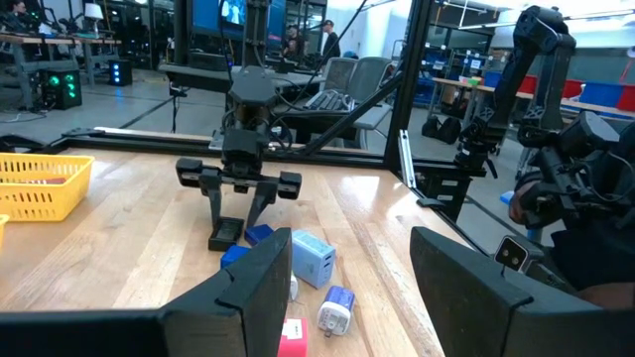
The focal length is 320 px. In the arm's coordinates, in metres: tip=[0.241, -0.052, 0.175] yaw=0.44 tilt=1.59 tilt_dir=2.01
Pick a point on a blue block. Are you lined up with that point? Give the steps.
Blue block: pixel (252, 234)
Going straight down, the gripper lands: below the image
Error right in the image ≈ -0.078 m
Error up in the image ≈ 0.276 m
Image right, in the arm's axes = (cos(yaw), sin(yaw)) = (cos(0.44), sin(0.44)) = (0.905, 0.426)
Image up, in the arm's axes = (-sin(yaw), cos(yaw)) = (-0.426, 0.905)
Move = error right × image right + error up × image up = -0.078 × (0.905, 0.426) + 0.276 × (-0.426, 0.905) = (-0.188, 0.217) m
Target = tip + move = (0.241, -0.052) + (-0.188, 0.217) = (0.053, 0.165) m
Distance to move = √((-0.188)² + 0.217²) = 0.287 m
Lined up (within 0.02 m)? 0.287 ≥ 0.02, so no
